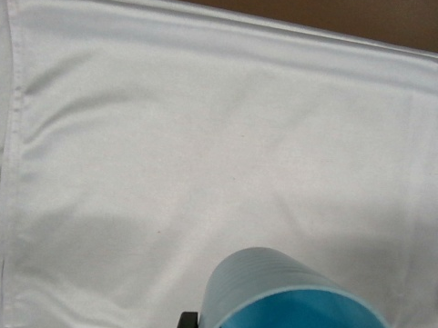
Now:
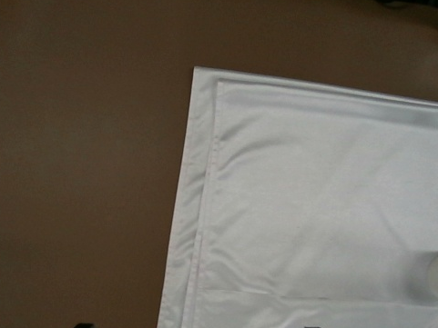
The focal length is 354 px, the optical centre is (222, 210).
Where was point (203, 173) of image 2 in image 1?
[1, 147]
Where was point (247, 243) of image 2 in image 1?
[78, 257]
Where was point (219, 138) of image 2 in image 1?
[24, 91]
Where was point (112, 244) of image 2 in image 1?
out of view
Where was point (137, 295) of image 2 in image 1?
out of view
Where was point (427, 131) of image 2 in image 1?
[354, 84]
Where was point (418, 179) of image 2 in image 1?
[340, 157]
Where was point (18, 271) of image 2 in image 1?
out of view
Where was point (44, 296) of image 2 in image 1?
out of view
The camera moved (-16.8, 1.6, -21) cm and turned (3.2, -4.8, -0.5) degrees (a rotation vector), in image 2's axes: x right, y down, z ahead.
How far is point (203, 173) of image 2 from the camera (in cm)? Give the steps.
In image 1: (1, 147)
Lens distortion: small
Without the rotation = (1, 147) rotated by (-3.2, 4.8, 0.5) degrees = (42, 168)
Parallax in x = 42 - 203 = -161 px
Pixels from centre = 42 - 222 = -180 px
Depth = (focal length * move right - pixels from centre * move ahead) / parallax = (354 * (-16.8) - (-180) * (-21)) / (-161) = (-5947.2 - 3780) / (-161) = -9727.2 / (-161) = 60.4 cm
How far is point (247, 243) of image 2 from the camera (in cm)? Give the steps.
In image 1: (78, 257)
Lens distortion: small
Without the rotation = (78, 257) rotated by (-3.2, 4.8, 0.5) degrees = (110, 274)
Parallax in x = 110 - 247 = -137 px
Pixels from centre = 110 - 222 = -112 px
Depth = (focal length * move right - pixels from centre * move ahead) / parallax = (354 * (-16.8) - (-112) * (-21)) / (-137) = (-5947.2 - 2352) / (-137) = -8299.2 / (-137) = 60.6 cm
